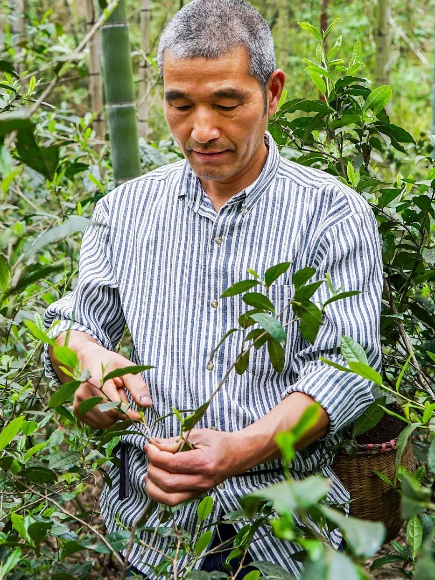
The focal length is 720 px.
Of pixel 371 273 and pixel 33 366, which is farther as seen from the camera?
pixel 33 366

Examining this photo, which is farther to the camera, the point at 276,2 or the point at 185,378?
the point at 276,2

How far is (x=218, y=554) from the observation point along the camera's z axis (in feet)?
4.75

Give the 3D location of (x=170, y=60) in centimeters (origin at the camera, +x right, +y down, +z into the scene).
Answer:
(-9, -46, 142)

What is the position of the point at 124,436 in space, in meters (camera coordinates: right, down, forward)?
(-0.20, 0.31, 1.55)

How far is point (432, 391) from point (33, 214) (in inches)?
51.4

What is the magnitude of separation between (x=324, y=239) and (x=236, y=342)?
0.91 ft

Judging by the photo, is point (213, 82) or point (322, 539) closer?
point (322, 539)

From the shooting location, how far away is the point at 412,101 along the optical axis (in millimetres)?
9404

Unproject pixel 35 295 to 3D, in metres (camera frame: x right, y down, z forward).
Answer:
(-0.54, 0.02, 2.12)

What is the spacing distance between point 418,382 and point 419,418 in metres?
0.49

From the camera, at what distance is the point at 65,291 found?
184cm

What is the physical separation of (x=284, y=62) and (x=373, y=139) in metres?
3.27

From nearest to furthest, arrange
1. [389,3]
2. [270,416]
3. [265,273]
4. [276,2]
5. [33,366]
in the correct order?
[265,273]
[270,416]
[33,366]
[389,3]
[276,2]

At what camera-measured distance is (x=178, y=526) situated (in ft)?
4.82

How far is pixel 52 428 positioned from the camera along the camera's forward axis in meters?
2.41

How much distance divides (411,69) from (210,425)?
9546 mm

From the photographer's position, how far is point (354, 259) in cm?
143

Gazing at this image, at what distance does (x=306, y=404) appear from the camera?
1.33 m

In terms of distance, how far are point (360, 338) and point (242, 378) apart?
0.86 ft

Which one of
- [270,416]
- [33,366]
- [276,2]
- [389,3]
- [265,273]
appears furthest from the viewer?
[276,2]

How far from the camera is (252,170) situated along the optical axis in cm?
160

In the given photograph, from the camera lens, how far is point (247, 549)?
1278 mm
